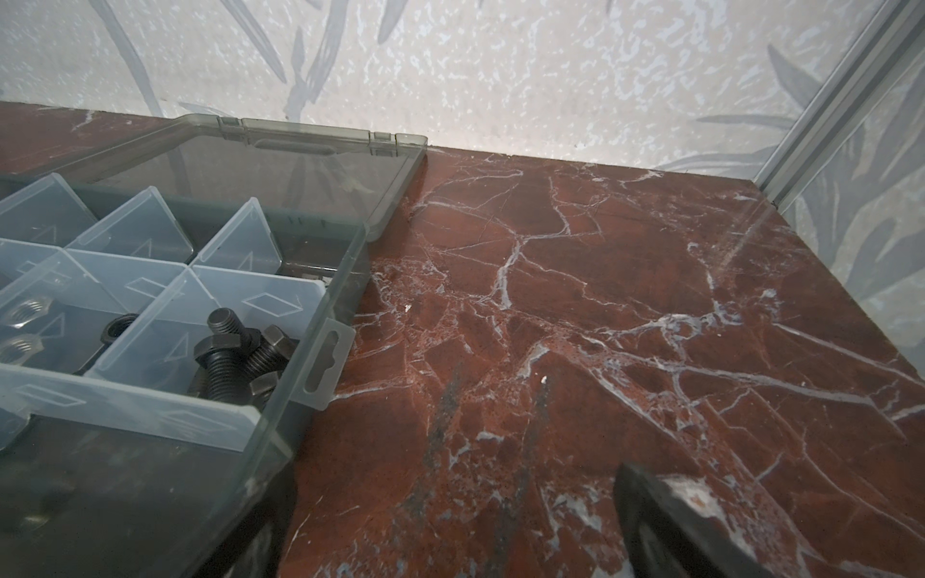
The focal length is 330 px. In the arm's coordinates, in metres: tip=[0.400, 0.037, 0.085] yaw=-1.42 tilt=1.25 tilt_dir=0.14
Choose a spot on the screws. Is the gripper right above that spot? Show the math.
Screws: at (235, 350)
Where the gripper would land: (442, 535)
Offset right in the picture ≈ -0.111 m
Offset up in the picture ≈ 0.073 m
Picture right, in the arm's axes = (cos(yaw), sin(yaw)) = (cos(-1.42), sin(-1.42)) = (0.150, -0.989)
Picture up, in the arm's axes = (-sin(yaw), cos(yaw)) = (0.989, 0.150)
Move = offset right × picture right + offset up × picture up = -0.111 × (0.150, -0.989) + 0.073 × (0.989, 0.150) = (0.056, 0.121) m
Target = tip + move = (0.400, 0.037) + (0.056, 0.121) = (0.456, 0.158) m
Distance to move = √(0.056² + 0.121²) = 0.133 m
Lined up (within 0.02 m)? 0.133 ≥ 0.02, so no
